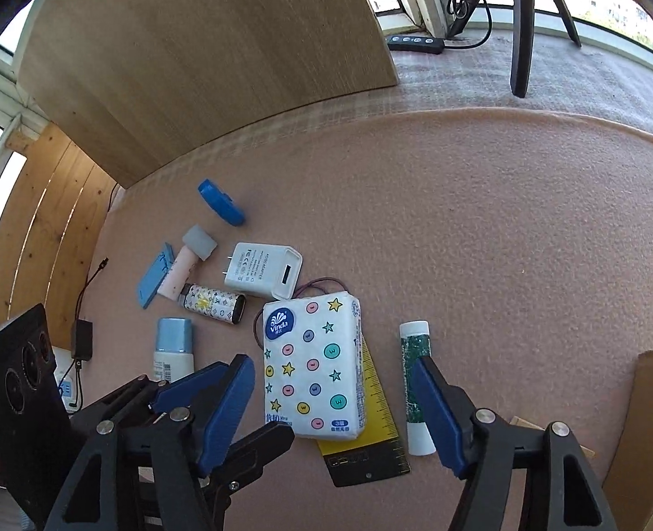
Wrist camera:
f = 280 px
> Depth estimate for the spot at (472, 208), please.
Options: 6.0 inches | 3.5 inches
6.0 inches
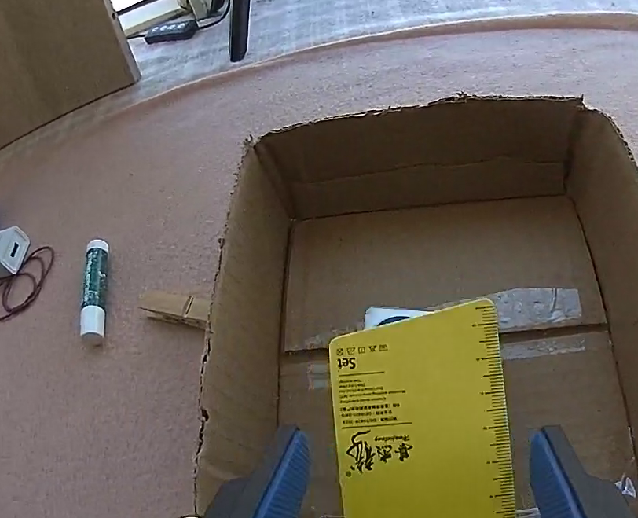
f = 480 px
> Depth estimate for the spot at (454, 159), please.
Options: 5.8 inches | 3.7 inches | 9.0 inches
9.0 inches
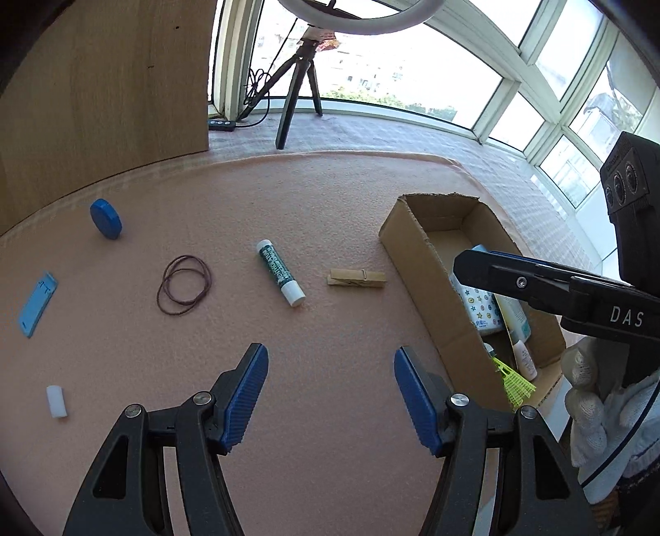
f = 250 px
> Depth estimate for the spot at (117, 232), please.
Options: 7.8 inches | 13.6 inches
7.8 inches
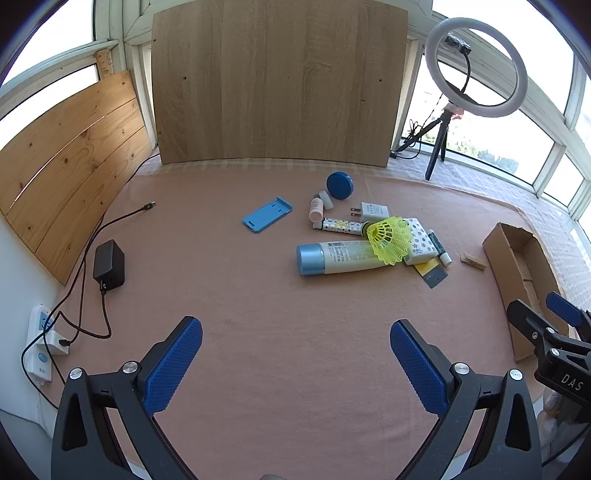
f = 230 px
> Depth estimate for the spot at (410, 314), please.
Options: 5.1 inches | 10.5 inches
10.5 inches
